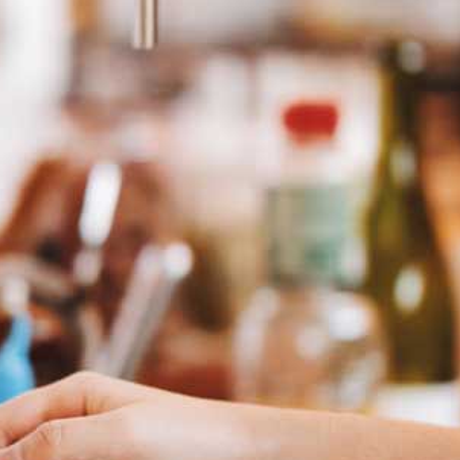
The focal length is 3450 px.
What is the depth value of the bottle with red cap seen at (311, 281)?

224 centimetres

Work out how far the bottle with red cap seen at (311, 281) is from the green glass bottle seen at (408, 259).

8 centimetres

